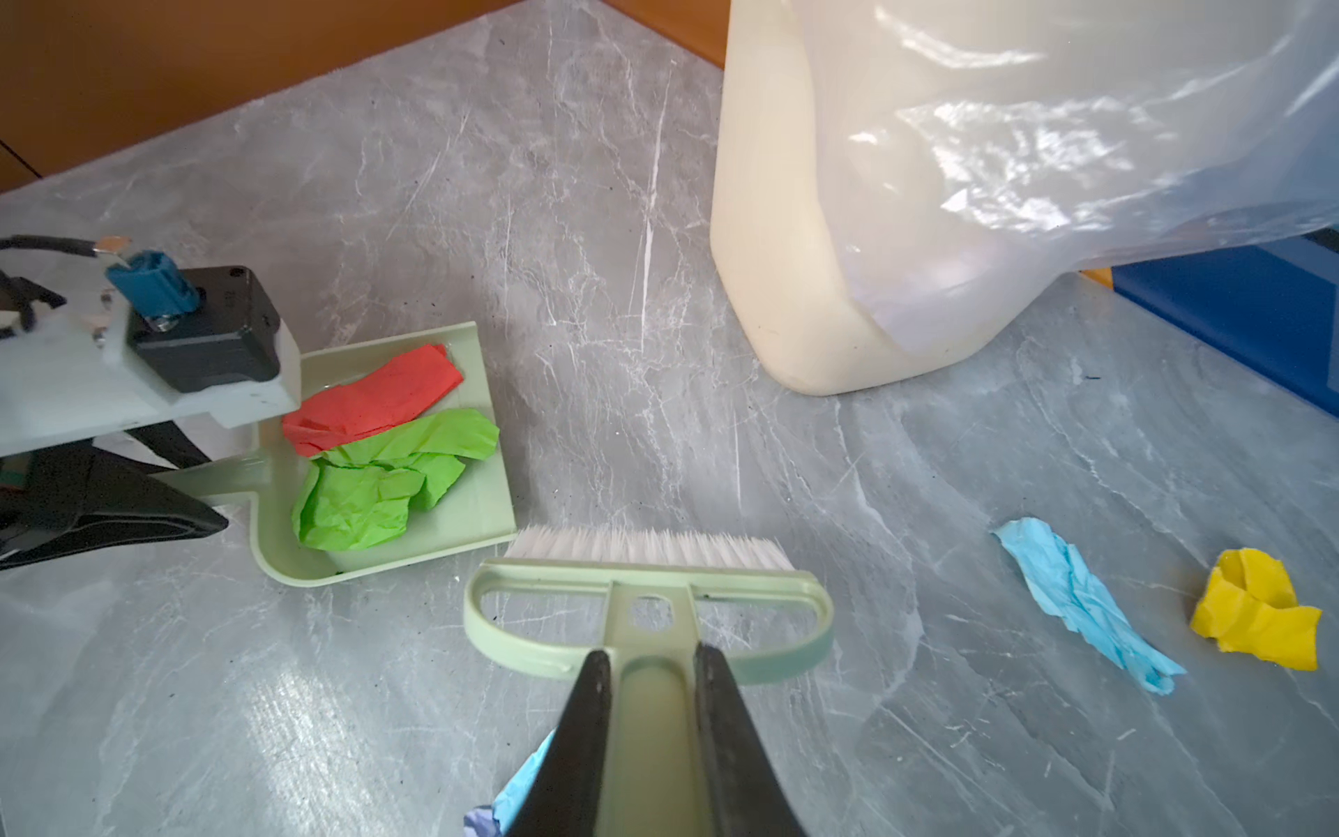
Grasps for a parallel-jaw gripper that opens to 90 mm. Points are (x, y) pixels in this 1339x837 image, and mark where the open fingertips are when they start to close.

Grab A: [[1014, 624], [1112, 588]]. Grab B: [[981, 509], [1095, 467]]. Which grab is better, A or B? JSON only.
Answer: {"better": "A", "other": "misses"}

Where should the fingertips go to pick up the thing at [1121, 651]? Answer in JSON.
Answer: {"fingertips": [[1015, 634], [1115, 582]]}

